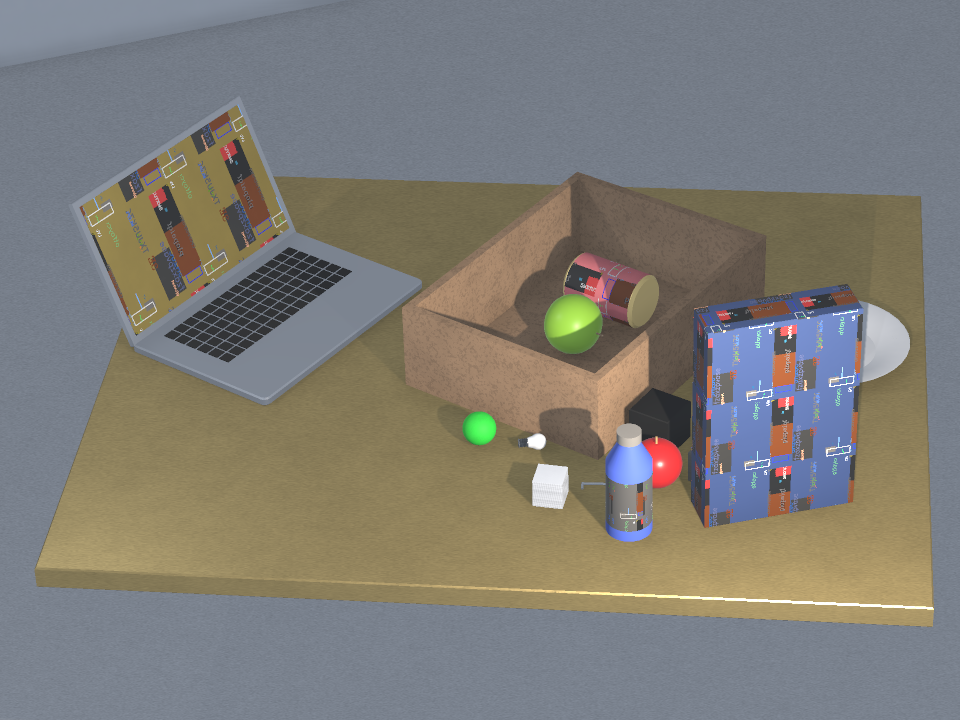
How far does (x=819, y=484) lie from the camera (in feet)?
11.89

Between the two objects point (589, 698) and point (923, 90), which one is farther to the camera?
point (923, 90)

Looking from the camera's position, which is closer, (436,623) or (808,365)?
(808,365)

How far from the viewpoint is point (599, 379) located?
3.68 metres

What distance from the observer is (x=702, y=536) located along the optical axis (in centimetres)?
360.7

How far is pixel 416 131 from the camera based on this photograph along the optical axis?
18.695 ft

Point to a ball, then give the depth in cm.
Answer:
[479,428], 374.5 cm

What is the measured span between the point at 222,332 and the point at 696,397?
0.74 metres

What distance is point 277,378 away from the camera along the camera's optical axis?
3.89 meters

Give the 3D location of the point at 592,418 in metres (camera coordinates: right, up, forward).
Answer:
(0.139, -0.073, 3.710)

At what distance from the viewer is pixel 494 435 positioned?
12.345 feet

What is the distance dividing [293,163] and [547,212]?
1655 mm

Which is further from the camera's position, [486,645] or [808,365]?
[486,645]

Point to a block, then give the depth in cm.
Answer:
[550,486], 364.4 cm

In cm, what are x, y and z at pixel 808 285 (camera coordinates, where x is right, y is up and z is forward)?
(44.5, 10.1, 405.4)

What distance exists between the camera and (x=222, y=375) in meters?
3.90

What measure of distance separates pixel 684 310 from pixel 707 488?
1.016 feet

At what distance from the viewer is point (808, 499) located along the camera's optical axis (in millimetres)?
3634

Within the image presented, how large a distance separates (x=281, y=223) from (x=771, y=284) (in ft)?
2.25
